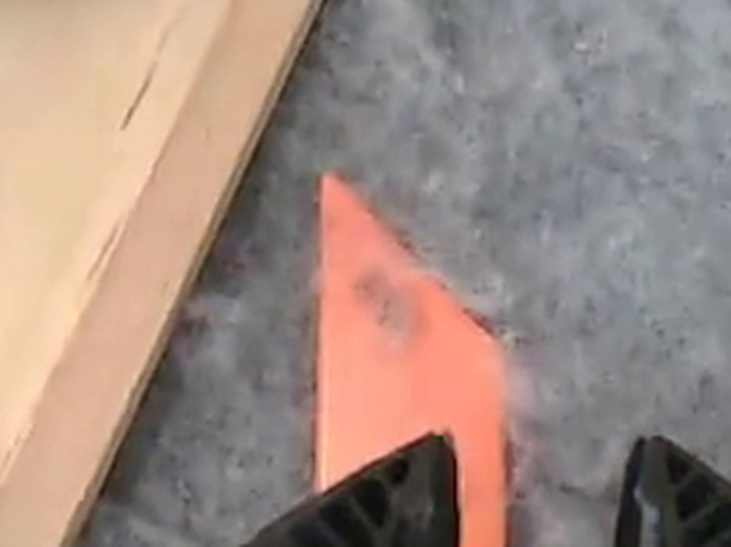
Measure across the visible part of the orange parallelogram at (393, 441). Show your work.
Real span ~ 2.5 cm
Edge pixels: (316, 440), (509, 443)
Span in pixels = sqrt((509 - 316)**2 + (443 - 440)**2) = 193 px
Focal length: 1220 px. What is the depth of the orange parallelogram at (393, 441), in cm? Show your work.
Distance from the camera = focal length * real span / span in pixels = 1220 * 2.5 / 193 = 15.8 cm
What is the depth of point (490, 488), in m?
0.16
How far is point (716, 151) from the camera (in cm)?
18.5
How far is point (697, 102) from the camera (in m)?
0.18
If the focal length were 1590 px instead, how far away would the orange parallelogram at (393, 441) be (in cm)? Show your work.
Distance from the camera = focal length * real span / span in pixels = 1590 * 2.5 / 193 = 20.6 cm
